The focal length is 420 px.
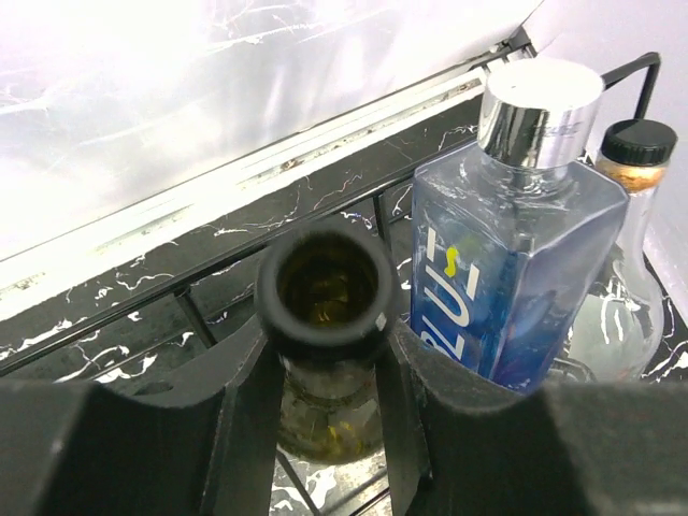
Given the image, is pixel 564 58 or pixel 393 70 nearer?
pixel 393 70

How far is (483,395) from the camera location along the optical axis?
0.233 feet

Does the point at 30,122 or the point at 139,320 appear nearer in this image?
the point at 30,122

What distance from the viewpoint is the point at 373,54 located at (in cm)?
35.2

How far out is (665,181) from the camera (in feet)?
1.346

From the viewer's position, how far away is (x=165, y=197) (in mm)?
379

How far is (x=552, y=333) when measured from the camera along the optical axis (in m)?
0.192

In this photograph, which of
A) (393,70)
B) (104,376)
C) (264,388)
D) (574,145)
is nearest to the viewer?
(264,388)

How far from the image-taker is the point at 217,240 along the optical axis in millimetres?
356

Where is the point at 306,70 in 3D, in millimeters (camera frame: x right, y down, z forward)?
(-22, -146, 321)

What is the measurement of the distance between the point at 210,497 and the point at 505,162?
0.126 metres

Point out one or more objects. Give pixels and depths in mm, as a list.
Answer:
- wine bottle [323,285]: 124 mm

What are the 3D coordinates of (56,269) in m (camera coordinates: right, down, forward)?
(-0.229, 0.006, 0.341)

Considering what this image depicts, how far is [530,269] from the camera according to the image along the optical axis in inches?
5.48

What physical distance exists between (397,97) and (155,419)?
452mm

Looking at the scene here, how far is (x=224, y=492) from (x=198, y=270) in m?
0.090

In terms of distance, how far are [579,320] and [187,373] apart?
0.246m

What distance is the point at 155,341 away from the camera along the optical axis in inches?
13.08
